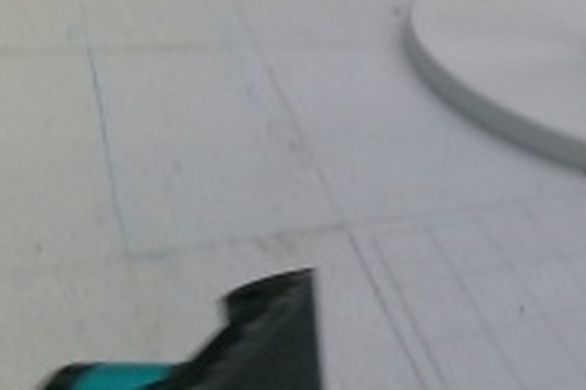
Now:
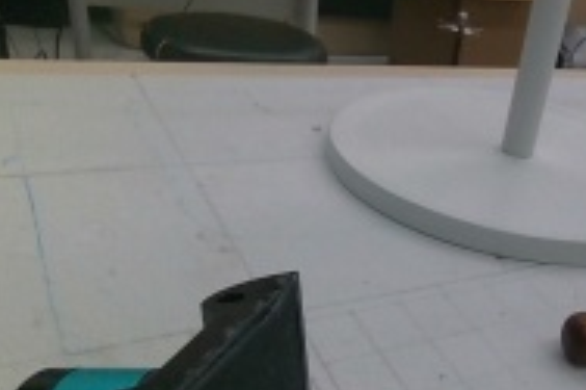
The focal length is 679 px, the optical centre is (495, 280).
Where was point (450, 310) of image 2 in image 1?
[533, 232]
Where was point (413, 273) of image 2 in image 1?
[494, 186]
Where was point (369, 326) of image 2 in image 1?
[445, 245]
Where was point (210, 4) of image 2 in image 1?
out of view
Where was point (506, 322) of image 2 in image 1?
out of view
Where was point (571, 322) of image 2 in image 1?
out of view
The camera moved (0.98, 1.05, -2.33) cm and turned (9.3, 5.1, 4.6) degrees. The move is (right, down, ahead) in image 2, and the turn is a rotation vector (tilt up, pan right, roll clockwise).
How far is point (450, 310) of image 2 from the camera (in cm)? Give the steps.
Same point in image 1: (533, 232)
Lens distortion: small
With the camera's turn undone = (533, 232) rotated by (-9.3, -5.1, -4.6) degrees = (473, 342)
Disparity in y = 342 - 310 = 32 px
Pixels from centre = 342 - 280 = 62 px
Depth = (focal length × move down - pixels from centre × move ahead) / disparity = (679 × 1.05 - 62 × (-2.33)) / 32 = (712.95 - (-144.46)) / 32 = 857.41 / 32 = 26.8 cm
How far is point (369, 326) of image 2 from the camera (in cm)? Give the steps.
Same point in image 1: (445, 245)
Lens distortion: small
With the camera's turn undone = (445, 245) rotated by (-9.3, -5.1, -4.6) degrees = (385, 362)
Disparity in y = 362 - 326 = 36 px
Pixels from centre = 362 - 280 = 82 px
Depth = (focal length × move down - pixels from centre × move ahead) / disparity = (679 × 1.05 - 82 × (-2.33)) / 36 = (712.95 - (-191.06)) / 36 = 904.01 / 36 = 25.1 cm
